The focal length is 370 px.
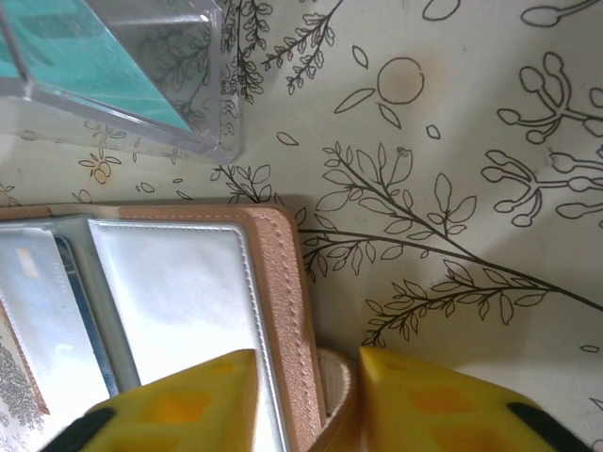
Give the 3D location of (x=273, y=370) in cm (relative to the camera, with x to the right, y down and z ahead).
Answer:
(-0.8, 3.7, 9.4)

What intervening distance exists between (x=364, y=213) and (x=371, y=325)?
29 mm

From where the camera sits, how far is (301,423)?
0.100 meters

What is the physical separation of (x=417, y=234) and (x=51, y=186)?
12.7 cm

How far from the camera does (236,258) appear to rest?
0.087 metres

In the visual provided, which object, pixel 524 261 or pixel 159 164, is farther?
pixel 159 164

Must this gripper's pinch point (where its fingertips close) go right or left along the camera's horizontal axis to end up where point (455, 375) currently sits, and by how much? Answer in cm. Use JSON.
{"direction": "right", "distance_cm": 2.9}

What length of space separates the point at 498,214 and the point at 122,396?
0.080 m

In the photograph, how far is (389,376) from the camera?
0.073 meters

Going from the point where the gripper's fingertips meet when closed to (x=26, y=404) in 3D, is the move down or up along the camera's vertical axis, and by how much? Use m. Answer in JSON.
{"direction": "down", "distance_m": 0.067}

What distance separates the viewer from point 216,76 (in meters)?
0.088

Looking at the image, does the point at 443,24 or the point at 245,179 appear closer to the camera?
the point at 443,24

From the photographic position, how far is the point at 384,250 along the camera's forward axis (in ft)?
0.277

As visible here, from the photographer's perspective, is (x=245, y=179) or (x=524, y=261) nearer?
(x=524, y=261)

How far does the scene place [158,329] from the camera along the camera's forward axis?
114 mm

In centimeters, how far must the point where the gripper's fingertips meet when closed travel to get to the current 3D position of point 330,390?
1.0

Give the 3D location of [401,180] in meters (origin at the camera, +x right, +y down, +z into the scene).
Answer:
(0.021, -0.010, 0.078)

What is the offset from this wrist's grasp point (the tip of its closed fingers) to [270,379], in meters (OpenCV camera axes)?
(-0.010, 0.004, 0.002)

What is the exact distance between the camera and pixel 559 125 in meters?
0.063

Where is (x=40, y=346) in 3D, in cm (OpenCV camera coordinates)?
(-11.0, 5.0, 15.2)

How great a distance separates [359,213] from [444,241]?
1.9cm

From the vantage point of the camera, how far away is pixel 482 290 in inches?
3.07

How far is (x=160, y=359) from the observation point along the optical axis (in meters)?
0.120

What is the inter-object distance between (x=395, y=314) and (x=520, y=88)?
0.054 meters
